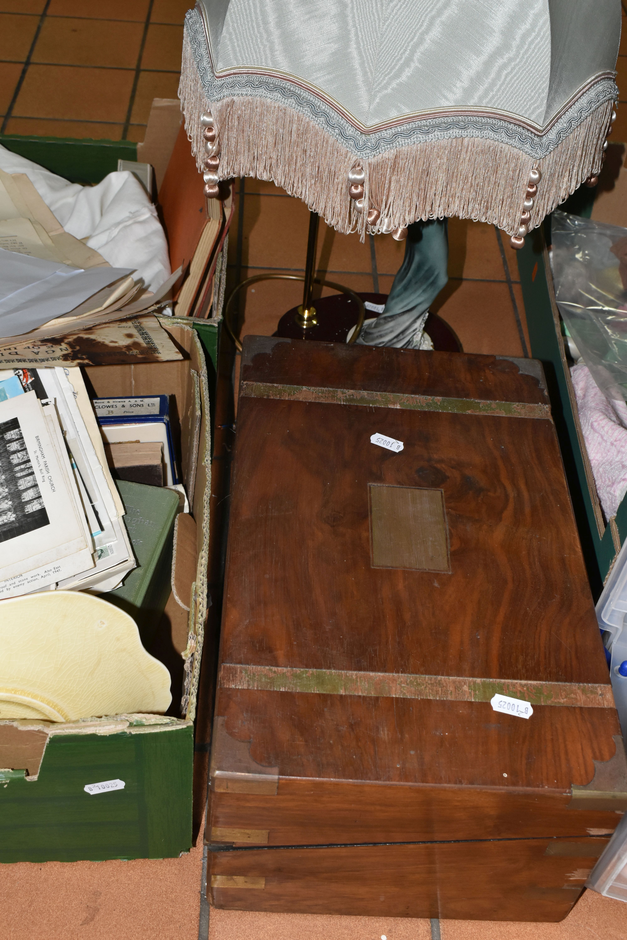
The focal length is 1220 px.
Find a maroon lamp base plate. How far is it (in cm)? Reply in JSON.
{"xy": [347, 318], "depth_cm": 118.4}
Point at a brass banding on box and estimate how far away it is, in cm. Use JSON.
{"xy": [409, 685], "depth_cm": 77.8}
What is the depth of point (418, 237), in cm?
101.7
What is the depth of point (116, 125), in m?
1.503
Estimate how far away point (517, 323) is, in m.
1.296
